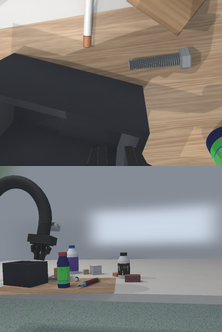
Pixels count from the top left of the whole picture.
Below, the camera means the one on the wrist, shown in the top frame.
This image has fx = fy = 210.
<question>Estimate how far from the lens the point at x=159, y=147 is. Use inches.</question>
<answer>Its depth is about 10.2 in.</answer>
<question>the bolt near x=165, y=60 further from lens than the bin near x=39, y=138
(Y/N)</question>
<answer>N</answer>
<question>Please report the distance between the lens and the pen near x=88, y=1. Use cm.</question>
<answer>About 19.4 cm from the camera.</answer>
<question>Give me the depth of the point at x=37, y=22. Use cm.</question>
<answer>It's about 21.3 cm away.</answer>
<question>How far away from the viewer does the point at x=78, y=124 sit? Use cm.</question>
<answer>It's about 25.1 cm away.</answer>
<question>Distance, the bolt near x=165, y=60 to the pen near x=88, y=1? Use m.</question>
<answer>~0.090 m</answer>
